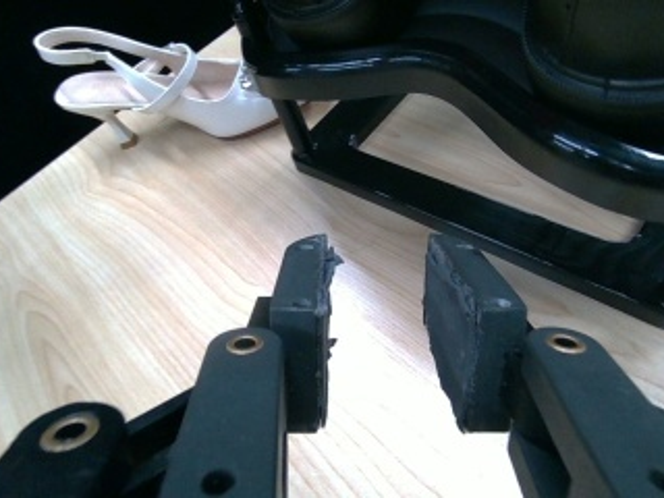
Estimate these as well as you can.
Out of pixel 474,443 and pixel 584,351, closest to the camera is pixel 584,351.
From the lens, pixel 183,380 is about 27.0 centimeters away.
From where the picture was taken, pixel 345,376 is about 24.1 centimeters away.
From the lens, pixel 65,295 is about 34.4 centimeters away.
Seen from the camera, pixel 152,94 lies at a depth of 36.9 centimeters.
